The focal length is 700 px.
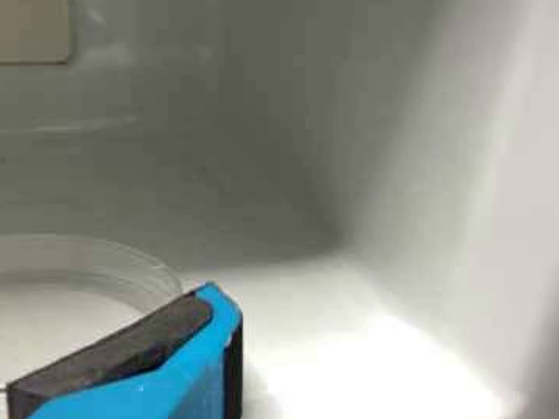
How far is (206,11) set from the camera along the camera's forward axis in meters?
0.43

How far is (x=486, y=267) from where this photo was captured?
0.24 m

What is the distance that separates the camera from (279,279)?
294 mm

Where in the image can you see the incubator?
(234, 72)

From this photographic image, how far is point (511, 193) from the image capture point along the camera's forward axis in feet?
0.74

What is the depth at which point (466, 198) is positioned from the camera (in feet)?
0.81

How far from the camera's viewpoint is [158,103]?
1.428ft

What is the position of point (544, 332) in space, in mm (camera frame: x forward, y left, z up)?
(224, -81, -38)

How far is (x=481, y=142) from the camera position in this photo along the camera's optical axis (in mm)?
236

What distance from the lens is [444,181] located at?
10.07 inches

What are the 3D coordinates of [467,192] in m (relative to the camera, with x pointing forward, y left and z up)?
(0.245, -0.063, 0.006)

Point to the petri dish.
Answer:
(2,343)
